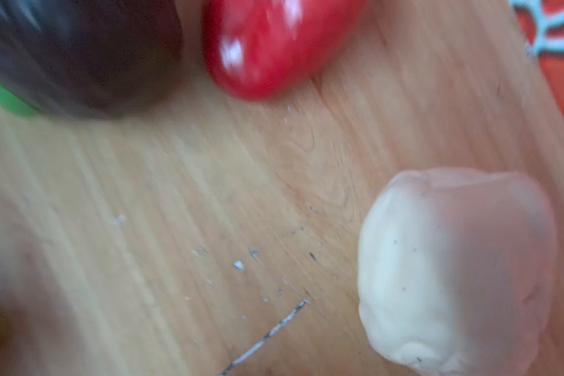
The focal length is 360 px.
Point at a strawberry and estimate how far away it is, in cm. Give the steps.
Position in the image: (287, 12)
Endpoints: (202, 15), (362, 15)
Size in pixels = 362 - 202 = 160 px
Actual size ≈ 5.8 cm
Depth = focal length * actual size / size in pixels = 360 * 5.8 / 160 = 13.1 cm
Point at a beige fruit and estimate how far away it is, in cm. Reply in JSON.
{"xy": [458, 281], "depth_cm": 9.5}
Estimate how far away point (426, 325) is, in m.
0.102
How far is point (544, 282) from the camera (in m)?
0.099
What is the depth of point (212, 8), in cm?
12.4
